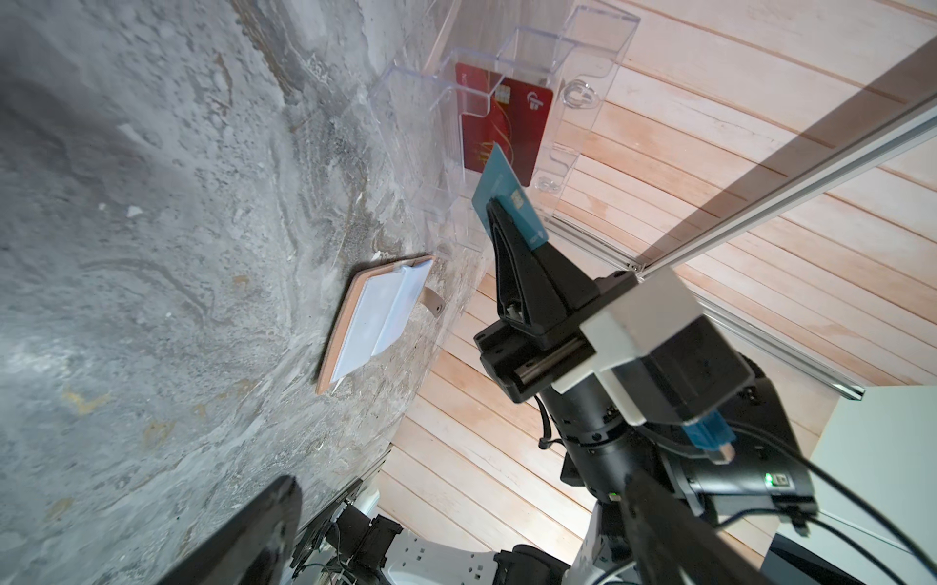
moving the gripper 9.8 inches forward: do the fingertips end up short of the teal card near (507,194)? Nope
In the photo, does the teal card near (507,194) sit to the right or to the left of the fingertips? right
Hey, if I nudge the gripper 5 inches forward, are the fingertips going to end up short of the card holder near (376,319)? Yep
Name the horizontal direction in the image that the card holder near (376,319) should be moved to align with the gripper. right
